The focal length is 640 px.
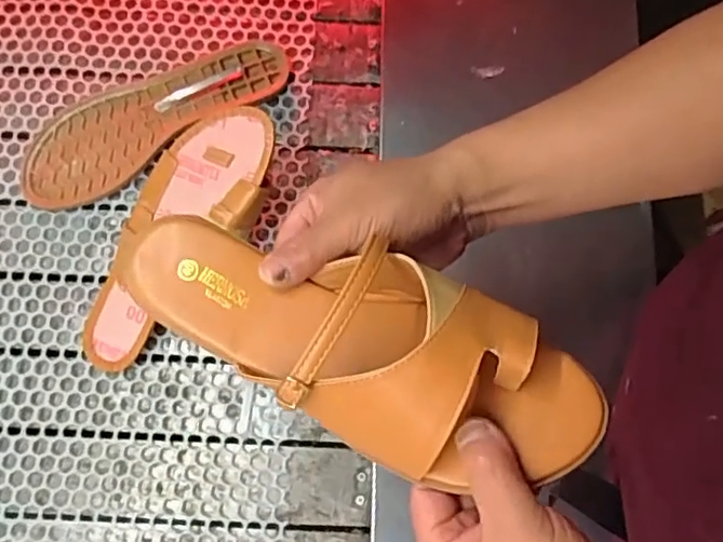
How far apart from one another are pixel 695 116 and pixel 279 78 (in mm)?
380

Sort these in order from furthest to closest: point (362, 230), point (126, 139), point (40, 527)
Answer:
1. point (126, 139)
2. point (40, 527)
3. point (362, 230)

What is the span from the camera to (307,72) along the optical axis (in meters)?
0.611

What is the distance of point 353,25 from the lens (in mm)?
623

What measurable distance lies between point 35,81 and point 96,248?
175mm

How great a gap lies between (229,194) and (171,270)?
0.577ft

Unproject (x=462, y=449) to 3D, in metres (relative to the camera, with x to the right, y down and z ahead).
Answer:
(0.047, 0.083, 0.299)

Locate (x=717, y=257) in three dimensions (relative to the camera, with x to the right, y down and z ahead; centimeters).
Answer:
(17.1, -0.6, 30.9)

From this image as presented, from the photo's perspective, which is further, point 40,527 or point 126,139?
point 126,139

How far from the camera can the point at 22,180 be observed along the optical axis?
1.888 feet

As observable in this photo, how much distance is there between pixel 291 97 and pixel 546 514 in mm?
448

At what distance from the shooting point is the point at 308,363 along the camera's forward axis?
287 mm

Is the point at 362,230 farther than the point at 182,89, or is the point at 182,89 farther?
the point at 182,89

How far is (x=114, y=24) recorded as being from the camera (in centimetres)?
61.5

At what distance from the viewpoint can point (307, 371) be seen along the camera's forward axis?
28.7cm

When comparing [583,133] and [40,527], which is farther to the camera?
[40,527]

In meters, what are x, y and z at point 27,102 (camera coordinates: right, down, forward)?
(-0.308, -0.156, 0.594)

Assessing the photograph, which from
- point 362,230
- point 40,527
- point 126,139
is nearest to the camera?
point 362,230

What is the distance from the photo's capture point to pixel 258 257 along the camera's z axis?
13.53 inches

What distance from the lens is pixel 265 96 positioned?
1.952 ft

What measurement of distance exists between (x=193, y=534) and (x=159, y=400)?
0.113 m

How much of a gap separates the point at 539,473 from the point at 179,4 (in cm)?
54.2

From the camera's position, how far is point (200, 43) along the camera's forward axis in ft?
2.017
